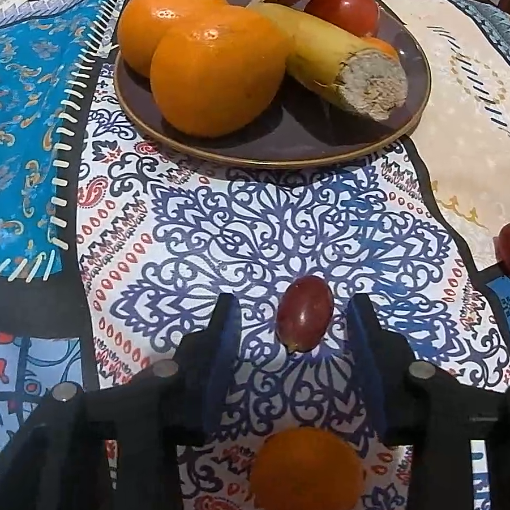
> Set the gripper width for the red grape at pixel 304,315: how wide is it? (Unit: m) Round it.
Approximately 0.02 m
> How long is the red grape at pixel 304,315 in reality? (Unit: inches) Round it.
Approximately 1 in
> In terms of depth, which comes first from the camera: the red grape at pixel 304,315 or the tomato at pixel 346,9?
The red grape
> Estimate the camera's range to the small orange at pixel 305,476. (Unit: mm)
Approximately 77 mm
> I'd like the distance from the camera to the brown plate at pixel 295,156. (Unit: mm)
Approximately 155 mm
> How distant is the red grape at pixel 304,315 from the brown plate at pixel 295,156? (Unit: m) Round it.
Approximately 0.07 m
